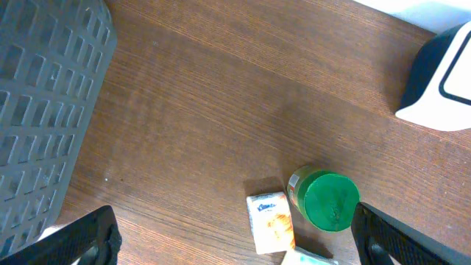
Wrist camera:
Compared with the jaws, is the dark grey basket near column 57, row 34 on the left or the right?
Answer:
Left.
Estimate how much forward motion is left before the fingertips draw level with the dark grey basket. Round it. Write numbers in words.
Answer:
Sixteen centimetres.
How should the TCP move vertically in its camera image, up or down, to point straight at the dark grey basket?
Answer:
Up.
